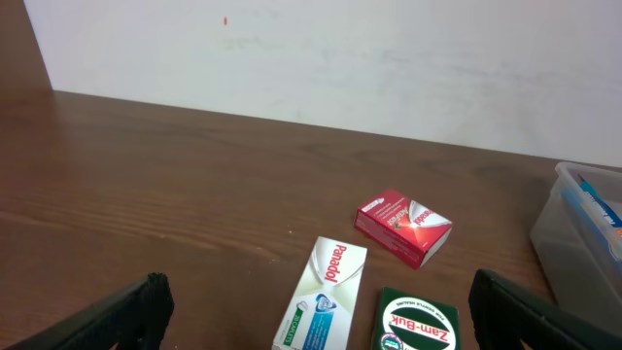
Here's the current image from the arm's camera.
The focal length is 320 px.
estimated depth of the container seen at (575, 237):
30 centimetres
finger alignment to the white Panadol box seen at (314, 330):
0 centimetres right; 13 centimetres down
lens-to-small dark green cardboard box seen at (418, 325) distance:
25 centimetres
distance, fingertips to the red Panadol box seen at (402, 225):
26 centimetres
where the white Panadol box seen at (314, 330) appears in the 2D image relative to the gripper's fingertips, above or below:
below
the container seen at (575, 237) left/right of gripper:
right
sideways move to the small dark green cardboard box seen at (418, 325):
8 centimetres right
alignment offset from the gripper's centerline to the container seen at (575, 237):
25 centimetres right; 11 centimetres down
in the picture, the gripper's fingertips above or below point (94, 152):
below
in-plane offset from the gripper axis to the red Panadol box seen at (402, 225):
10 centimetres right; 13 centimetres down
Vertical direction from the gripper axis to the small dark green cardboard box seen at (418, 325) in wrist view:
down
